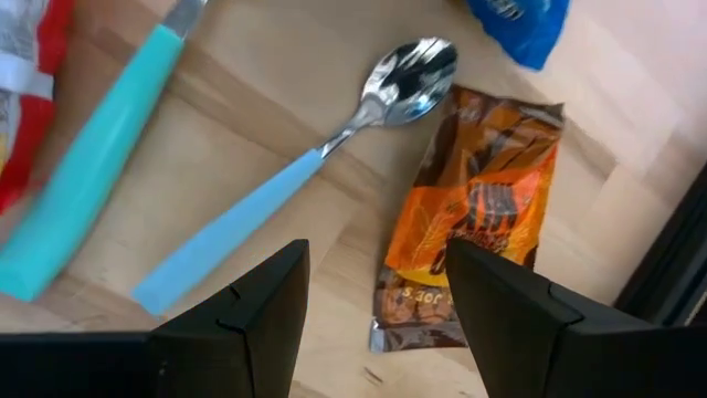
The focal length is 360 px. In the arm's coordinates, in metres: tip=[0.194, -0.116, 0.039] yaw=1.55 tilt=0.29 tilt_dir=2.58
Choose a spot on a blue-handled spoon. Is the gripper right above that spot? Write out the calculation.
Blue-handled spoon: pixel (299, 166)
Spot straight below the gripper: (357, 226)
Offset right in the image ≈ -0.026 m
Offset up in the image ≈ 0.026 m
Image right, in the arm's axes = (cos(yaw), sin(yaw)) = (cos(1.55), sin(1.55)) = (0.021, 1.000)
Image up, in the arm's axes = (-sin(yaw), cos(yaw)) = (-1.000, 0.021)
Move = offset right × image right + offset up × image up = -0.026 × (0.021, 1.000) + 0.026 × (-1.000, 0.021) = (-0.027, -0.025) m
Target = tip + move = (0.194, -0.116) + (-0.027, -0.025) = (0.167, -0.141) m
Distance to move = √((-0.027)² + (-0.025)²) = 0.037 m
Lined up (within 0.02 m)? 0.037 ≥ 0.02, so no
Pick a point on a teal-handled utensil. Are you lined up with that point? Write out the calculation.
Teal-handled utensil: pixel (90, 166)
Spot straight below the gripper: (357, 226)
Offset right in the image ≈ -0.099 m
Offset up in the image ≈ 0.027 m
Image right, in the arm's axes = (cos(yaw), sin(yaw)) = (cos(1.55), sin(1.55)) = (0.021, 1.000)
Image up, in the arm's axes = (-sin(yaw), cos(yaw)) = (-1.000, 0.021)
Move = offset right × image right + offset up × image up = -0.099 × (0.021, 1.000) + 0.027 × (-1.000, 0.021) = (-0.029, -0.098) m
Target = tip + move = (0.194, -0.116) + (-0.029, -0.098) = (0.165, -0.214) m
Distance to move = √((-0.029)² + (-0.098)²) = 0.102 m
Lined up (within 0.02 m)? 0.102 ≥ 0.02, so no
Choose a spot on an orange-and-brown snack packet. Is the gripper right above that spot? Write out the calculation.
Orange-and-brown snack packet: pixel (475, 222)
Spot straight below the gripper: (357, 226)
Offset right in the image ≈ 0.048 m
Offset up in the image ≈ 0.003 m
Image right, in the arm's axes = (cos(yaw), sin(yaw)) = (cos(1.55), sin(1.55)) = (0.021, 1.000)
Image up, in the arm's axes = (-sin(yaw), cos(yaw)) = (-1.000, 0.021)
Move = offset right × image right + offset up × image up = 0.048 × (0.021, 1.000) + 0.003 × (-1.000, 0.021) = (-0.002, 0.048) m
Target = tip + move = (0.194, -0.116) + (-0.002, 0.048) = (0.192, -0.068) m
Distance to move = √((-0.002)² + 0.048²) = 0.048 m
Lined up (within 0.02 m)? 0.048 ≥ 0.02, so no
